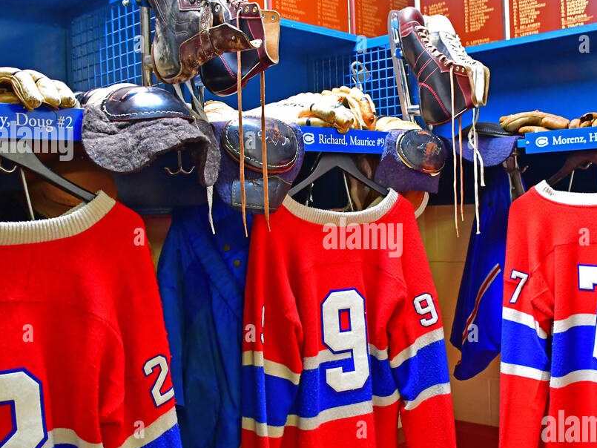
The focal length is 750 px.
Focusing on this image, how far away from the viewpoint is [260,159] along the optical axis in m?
1.58

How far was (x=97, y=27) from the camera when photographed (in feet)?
6.40

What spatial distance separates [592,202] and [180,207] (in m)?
1.02

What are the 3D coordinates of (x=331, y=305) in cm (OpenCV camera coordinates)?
(8, 19, 177)

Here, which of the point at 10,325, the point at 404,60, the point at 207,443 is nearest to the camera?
the point at 10,325

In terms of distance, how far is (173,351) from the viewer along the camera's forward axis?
1641 mm

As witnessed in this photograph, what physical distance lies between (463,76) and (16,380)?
1.26 m

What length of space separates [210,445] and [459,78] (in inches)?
42.7

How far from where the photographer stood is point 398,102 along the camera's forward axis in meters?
2.28

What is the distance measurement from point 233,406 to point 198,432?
0.33 ft

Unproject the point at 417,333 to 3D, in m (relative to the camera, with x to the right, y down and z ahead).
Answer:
(0.30, 0.27, 1.86)

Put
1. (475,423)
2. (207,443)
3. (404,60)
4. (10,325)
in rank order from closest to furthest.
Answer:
(10,325), (207,443), (404,60), (475,423)

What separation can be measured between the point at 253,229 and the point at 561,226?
79cm

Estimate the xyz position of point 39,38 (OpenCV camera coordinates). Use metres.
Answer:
(-0.66, -0.47, 2.03)

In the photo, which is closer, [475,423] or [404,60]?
[404,60]

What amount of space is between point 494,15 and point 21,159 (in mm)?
1958

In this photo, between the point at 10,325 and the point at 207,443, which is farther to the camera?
the point at 207,443

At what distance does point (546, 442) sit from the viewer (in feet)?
6.15

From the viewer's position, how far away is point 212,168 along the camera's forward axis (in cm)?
151

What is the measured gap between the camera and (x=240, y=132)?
4.96ft

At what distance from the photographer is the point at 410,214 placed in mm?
1918

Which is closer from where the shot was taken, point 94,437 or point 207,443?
point 94,437

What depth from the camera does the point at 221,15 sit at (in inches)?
56.7
